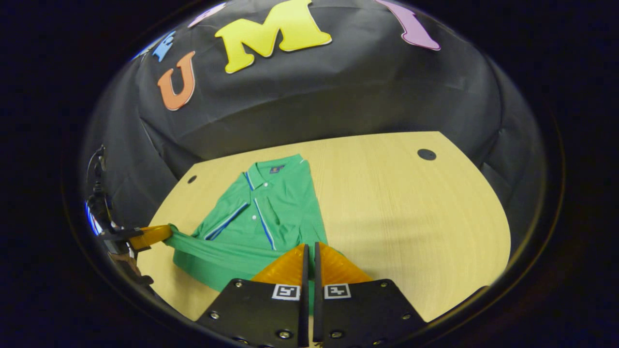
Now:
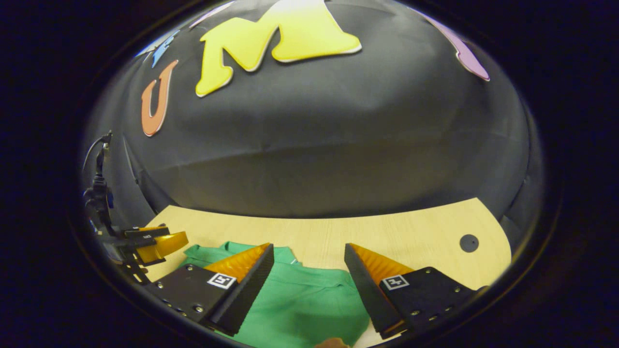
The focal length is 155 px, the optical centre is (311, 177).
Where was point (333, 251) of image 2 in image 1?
[326, 153]
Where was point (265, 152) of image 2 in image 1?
[280, 100]
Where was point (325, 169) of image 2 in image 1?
[317, 106]
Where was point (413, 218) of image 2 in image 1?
[380, 137]
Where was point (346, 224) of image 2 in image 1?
[335, 143]
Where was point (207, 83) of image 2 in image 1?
[235, 64]
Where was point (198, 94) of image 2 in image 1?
[228, 71]
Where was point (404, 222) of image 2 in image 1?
[373, 138]
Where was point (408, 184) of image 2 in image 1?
[371, 115]
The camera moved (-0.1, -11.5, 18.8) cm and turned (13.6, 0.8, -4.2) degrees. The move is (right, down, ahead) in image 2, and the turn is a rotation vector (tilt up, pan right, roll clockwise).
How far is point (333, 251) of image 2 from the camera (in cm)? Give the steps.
In image 1: (326, 153)
Lens distortion: too large to triangulate
Depth by eye ≈ 23.6 cm
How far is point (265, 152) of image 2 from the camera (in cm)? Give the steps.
In image 1: (280, 100)
Lens distortion: too large to triangulate
Depth by eye ≈ 26.8 cm
